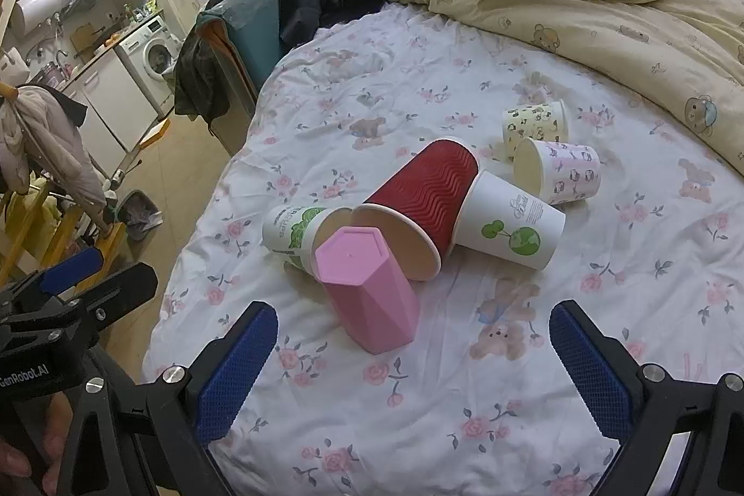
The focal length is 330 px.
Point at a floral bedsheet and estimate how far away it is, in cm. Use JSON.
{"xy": [463, 426], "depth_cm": 19.5}
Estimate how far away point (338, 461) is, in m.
0.184
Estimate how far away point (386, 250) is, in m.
0.211
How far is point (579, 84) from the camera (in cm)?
40.8
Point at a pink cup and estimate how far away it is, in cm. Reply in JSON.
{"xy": [373, 299], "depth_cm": 20.6}
